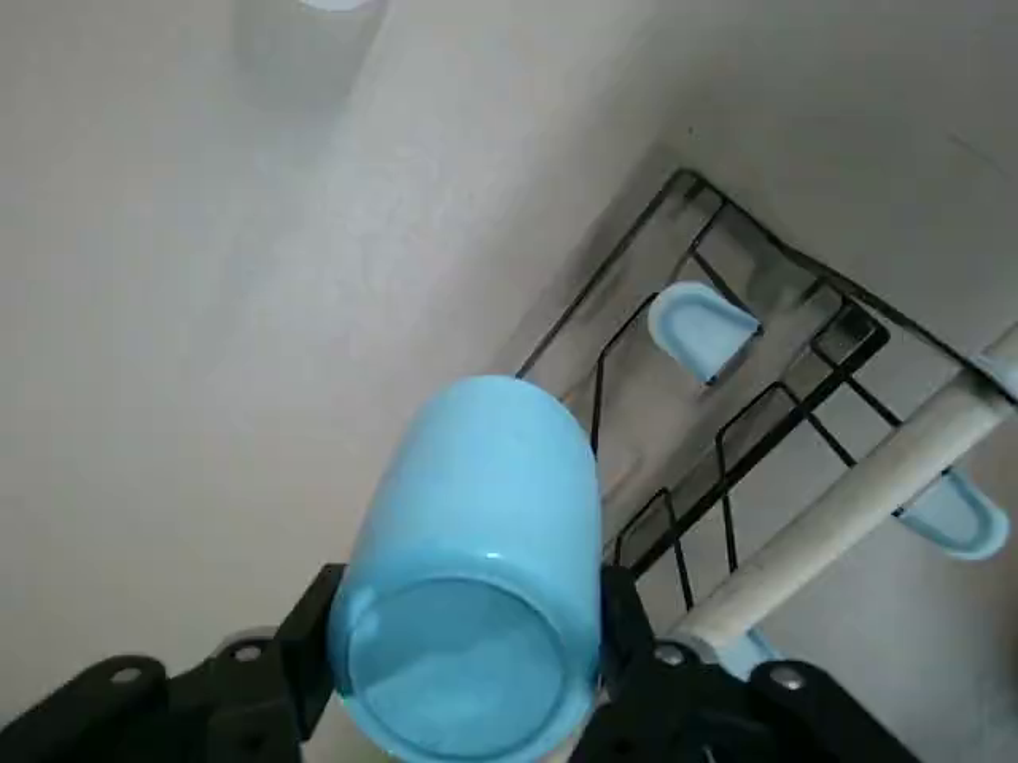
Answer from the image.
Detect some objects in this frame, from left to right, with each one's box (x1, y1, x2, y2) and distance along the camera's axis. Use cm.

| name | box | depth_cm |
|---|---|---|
| black wire rack | [517, 168, 1016, 609] | 30.7 |
| white cylindrical rod | [678, 324, 1018, 647] | 14.3 |

